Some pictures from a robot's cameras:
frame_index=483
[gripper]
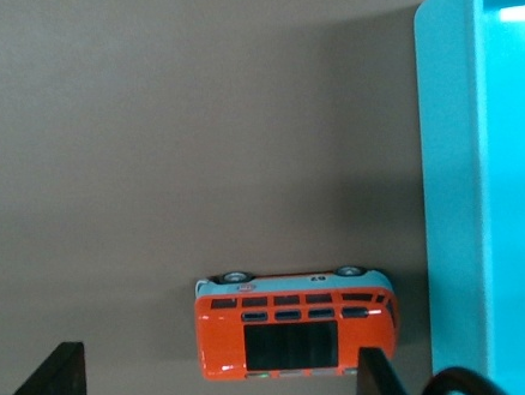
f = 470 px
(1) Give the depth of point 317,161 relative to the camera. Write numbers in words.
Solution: twenty-nine centimetres
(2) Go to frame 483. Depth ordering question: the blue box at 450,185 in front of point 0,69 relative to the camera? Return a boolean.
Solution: true
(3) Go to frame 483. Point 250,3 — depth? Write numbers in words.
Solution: twenty-seven centimetres
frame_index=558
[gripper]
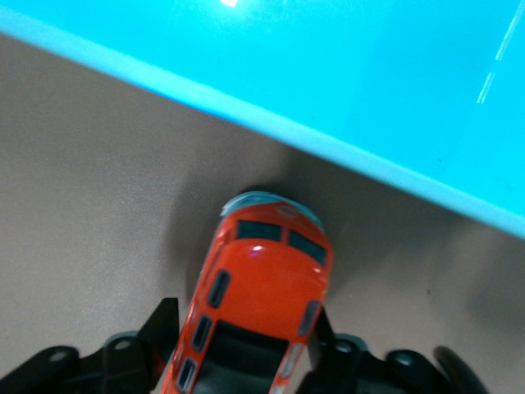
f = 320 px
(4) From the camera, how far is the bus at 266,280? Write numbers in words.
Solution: eleven centimetres
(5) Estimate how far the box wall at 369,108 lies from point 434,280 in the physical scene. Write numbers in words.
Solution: ten centimetres
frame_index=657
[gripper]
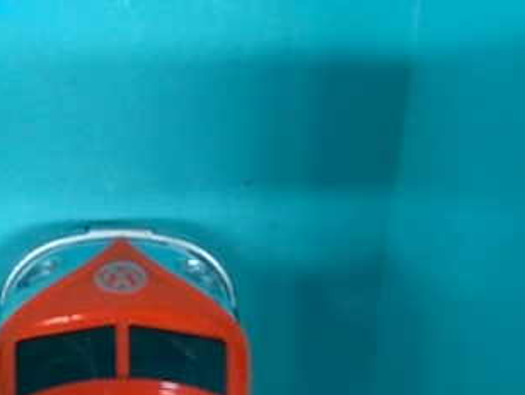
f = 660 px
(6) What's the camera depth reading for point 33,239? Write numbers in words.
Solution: fifteen centimetres
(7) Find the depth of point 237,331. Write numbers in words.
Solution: twelve centimetres
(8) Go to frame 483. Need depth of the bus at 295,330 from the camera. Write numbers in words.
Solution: twenty-five centimetres
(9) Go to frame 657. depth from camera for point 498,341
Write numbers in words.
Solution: fourteen centimetres
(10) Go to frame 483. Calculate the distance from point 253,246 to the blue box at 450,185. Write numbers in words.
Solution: thirteen centimetres
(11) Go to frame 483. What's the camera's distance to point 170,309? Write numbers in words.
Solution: thirty centimetres
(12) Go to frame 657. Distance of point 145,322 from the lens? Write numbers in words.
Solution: eleven centimetres
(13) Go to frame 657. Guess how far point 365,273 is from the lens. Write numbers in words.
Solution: eighteen centimetres
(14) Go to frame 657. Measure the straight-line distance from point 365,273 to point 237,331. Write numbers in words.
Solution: six centimetres
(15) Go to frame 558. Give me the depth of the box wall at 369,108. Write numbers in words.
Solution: fifteen centimetres
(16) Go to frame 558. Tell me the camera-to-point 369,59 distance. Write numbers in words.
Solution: fifteen centimetres
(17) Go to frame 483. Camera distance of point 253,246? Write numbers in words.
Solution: thirty centimetres
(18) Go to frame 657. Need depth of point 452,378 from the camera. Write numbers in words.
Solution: fifteen centimetres
